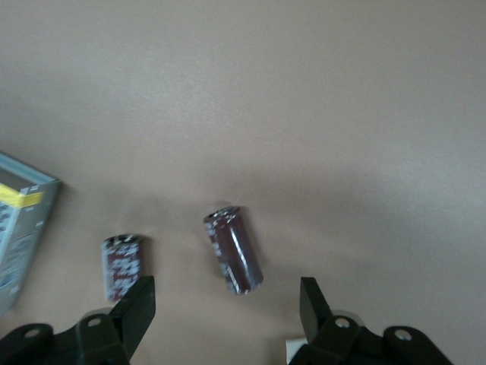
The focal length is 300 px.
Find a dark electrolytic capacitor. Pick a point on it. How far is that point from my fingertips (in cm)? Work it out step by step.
Where the fingertips would meet: pixel (226, 297), depth: about 16.4 cm
Dark electrolytic capacitor: pixel (225, 224), depth: about 22.1 cm
Ahead = object depth - fingertip depth = 22.1 - 16.4 = 5.7 cm
Right of the fingertips: about -0.5 cm
Down from the fingertips: about -3.3 cm
Distance = sqrt(ahead^2 + right^2 + down^2) = sqrt(5.7^2 + (-0.5)^2 + (-3.3)^2) = 6.6 cm
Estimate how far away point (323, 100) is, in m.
0.224
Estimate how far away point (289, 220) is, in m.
0.239
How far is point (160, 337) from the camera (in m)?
0.257
